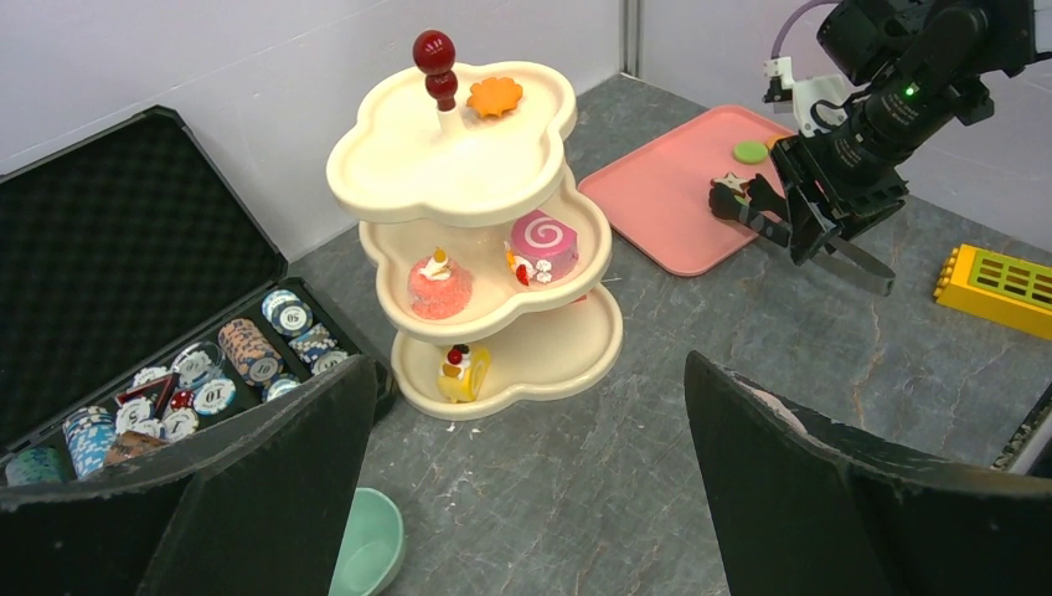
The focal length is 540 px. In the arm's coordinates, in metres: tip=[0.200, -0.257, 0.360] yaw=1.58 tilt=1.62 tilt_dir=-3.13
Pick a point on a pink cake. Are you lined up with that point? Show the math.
Pink cake: at (542, 236)
Going straight down, the gripper lands: below the image
Offset right in the image ≈ -0.012 m
Offset up in the image ≈ 0.259 m
Image right, in the arm's axes = (cos(yaw), sin(yaw)) = (cos(1.58), sin(1.58)) = (-0.009, 1.000)
Image up, in the arm's axes = (-sin(yaw), cos(yaw)) = (-1.000, -0.009)
Move = offset right × image right + offset up × image up = -0.012 × (-0.009, 1.000) + 0.259 × (-1.000, -0.009) = (-0.259, -0.014) m
Target = tip + move = (0.200, -0.257) + (-0.259, -0.014) = (-0.059, -0.271) m
Length of the move = √((-0.259)² + (-0.014)²) = 0.259 m
Lined up (within 0.02 m)? 0.259 ≥ 0.02, so no
